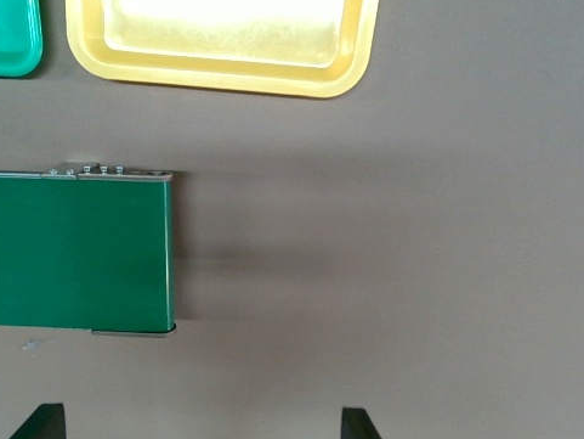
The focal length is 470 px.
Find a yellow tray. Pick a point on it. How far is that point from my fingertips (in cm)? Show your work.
Where the fingertips would meet: at (207, 418), depth ≈ 16.4 cm
Yellow tray: at (272, 23), depth ≈ 42.4 cm
Forward = object depth - fingertip depth = 42.4 - 16.4 = 26.0 cm
Right of the fingertips ≈ 4.1 cm
Down from the fingertips ≈ -26.2 cm
Total distance = √(forward² + right² + down²) = √(26.0² + 4.1² + (-26.2)²) = 37.1 cm
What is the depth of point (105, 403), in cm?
58.1
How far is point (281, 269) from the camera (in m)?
0.508
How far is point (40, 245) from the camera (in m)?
0.435
